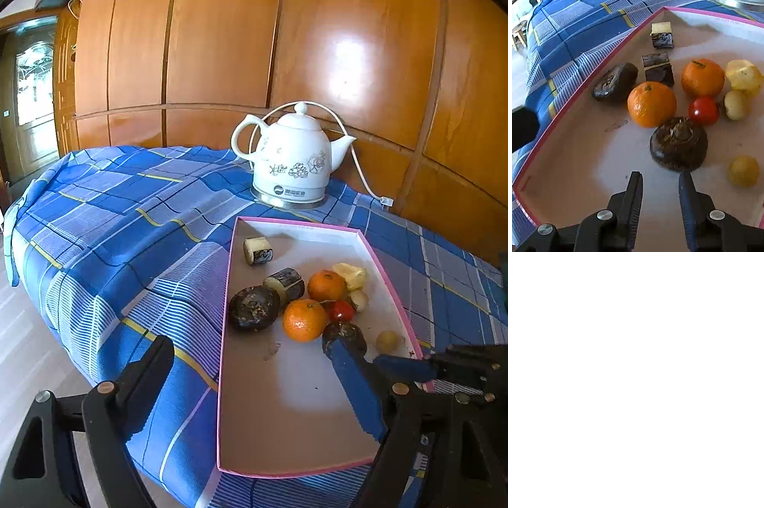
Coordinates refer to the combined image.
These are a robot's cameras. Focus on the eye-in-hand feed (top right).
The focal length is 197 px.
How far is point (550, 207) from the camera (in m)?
0.15
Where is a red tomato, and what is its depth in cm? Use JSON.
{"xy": [704, 110], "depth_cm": 15.6}
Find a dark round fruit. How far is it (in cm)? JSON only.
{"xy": [679, 143], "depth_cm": 14.1}
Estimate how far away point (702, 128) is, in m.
0.15
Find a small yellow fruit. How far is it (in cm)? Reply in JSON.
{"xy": [744, 171], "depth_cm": 12.7}
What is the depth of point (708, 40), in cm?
23.8
